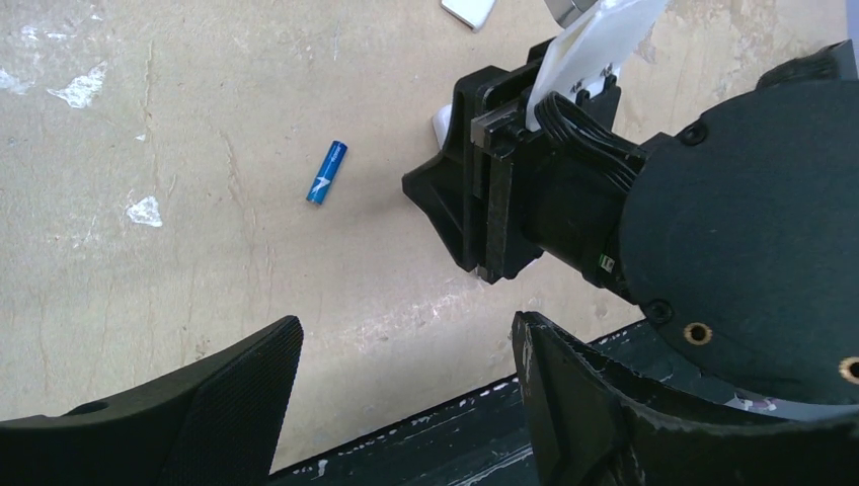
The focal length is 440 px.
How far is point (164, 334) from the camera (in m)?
0.25
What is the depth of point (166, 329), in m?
0.25
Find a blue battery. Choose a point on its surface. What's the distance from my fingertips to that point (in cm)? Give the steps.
Where the fingertips would meet: at (412, 318), depth ≈ 14.8 cm
Blue battery: at (338, 149), depth ≈ 27.7 cm
Forward = object depth - fingertip depth = 27.7 - 14.8 = 12.9 cm
Right of the fingertips ≈ -5.4 cm
Down from the fingertips ≈ -8.6 cm
Total distance = √(forward² + right² + down²) = √(12.9² + (-5.4)² + (-8.6)²) = 16.4 cm
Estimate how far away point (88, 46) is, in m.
0.23
